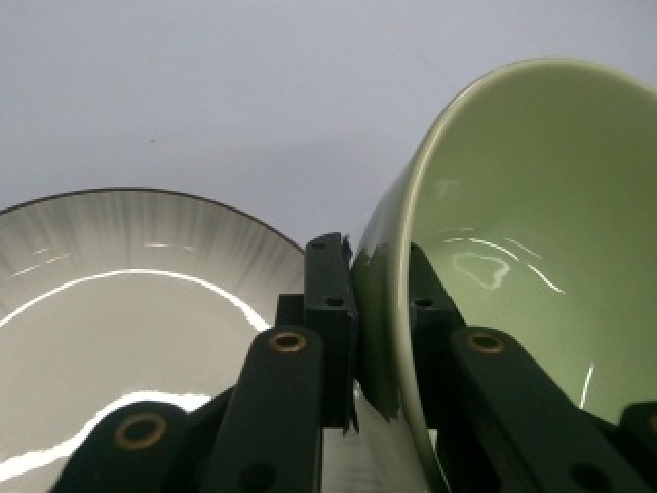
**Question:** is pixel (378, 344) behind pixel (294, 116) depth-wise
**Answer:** no

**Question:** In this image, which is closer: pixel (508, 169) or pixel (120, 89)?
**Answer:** Pixel (508, 169).

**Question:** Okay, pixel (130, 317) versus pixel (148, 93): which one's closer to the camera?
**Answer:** Pretty sure it's pixel (130, 317).

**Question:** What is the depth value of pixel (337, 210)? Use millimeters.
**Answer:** Depth: 242 mm.

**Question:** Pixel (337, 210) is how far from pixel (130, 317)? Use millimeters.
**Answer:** About 118 mm, straight-line.

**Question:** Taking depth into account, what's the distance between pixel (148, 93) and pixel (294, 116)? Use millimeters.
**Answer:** My estimate is 84 mm.

